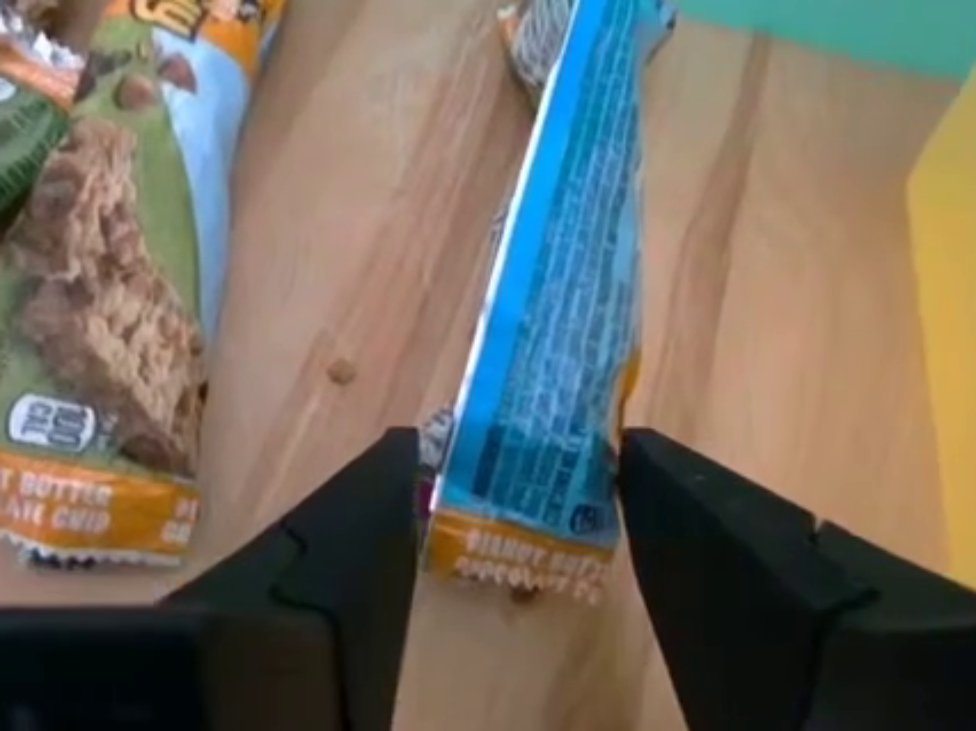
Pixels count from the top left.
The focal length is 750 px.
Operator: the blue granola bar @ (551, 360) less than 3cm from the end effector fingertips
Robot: Yes
